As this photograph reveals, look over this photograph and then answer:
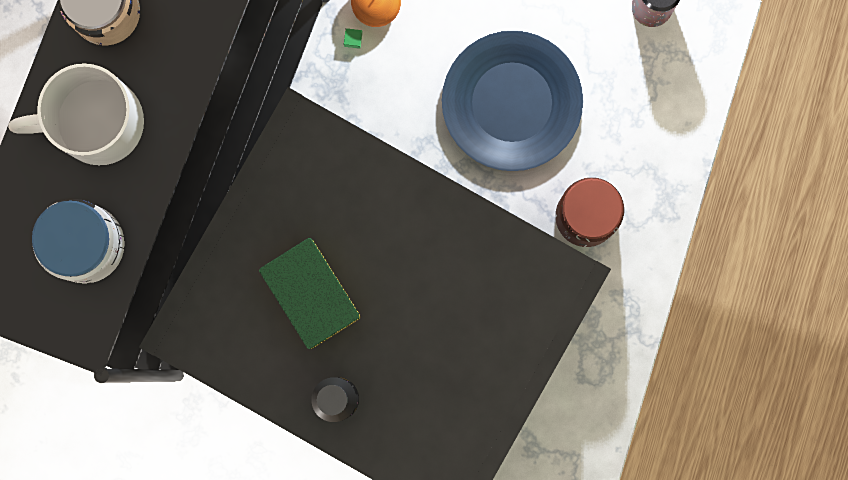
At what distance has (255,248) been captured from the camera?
2401 mm

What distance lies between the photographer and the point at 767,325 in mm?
3629

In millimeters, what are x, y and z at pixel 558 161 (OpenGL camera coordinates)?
(171, 100, -2923)

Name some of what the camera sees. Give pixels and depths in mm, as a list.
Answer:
- plate (512,100): 2925 mm
- jar (78,241): 2180 mm

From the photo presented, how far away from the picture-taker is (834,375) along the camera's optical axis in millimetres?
3623

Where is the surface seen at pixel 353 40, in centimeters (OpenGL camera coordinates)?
(-8.9, 25.3, -291.4)

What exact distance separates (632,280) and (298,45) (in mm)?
520

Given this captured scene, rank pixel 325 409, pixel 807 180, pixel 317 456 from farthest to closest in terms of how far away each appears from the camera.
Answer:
pixel 807 180, pixel 317 456, pixel 325 409

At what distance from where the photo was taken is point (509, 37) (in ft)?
9.564

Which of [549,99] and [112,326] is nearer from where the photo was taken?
[112,326]

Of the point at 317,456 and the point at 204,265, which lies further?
the point at 317,456

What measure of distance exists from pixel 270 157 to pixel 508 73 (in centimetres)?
59.9

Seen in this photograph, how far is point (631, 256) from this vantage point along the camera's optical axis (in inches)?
114.78

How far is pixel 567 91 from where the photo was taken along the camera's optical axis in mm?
2915

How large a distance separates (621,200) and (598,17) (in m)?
0.279

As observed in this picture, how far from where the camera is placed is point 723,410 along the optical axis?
142.58 inches

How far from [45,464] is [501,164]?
691 mm

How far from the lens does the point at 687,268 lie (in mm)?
3635
